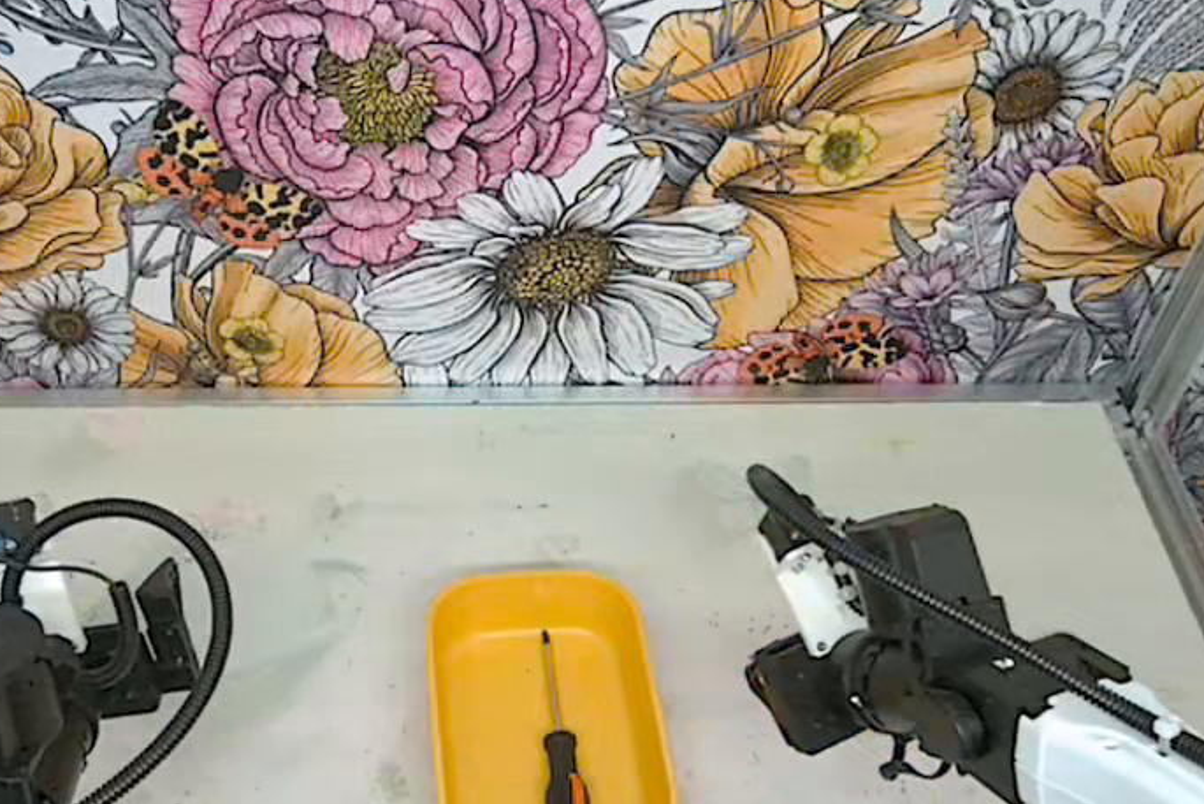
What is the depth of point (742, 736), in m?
1.017
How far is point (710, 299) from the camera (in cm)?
120.3
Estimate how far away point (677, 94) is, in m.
1.045
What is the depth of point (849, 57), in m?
1.022
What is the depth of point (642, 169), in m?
1.098
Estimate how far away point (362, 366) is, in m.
1.264
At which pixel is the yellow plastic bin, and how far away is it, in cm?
(496, 697), 104.4 cm
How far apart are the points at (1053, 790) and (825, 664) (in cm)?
20.4
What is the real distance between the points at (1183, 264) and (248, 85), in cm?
81.8
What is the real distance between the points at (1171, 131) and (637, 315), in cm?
45.3
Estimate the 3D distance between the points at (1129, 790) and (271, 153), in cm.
79.1
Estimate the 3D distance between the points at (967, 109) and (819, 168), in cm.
11.9
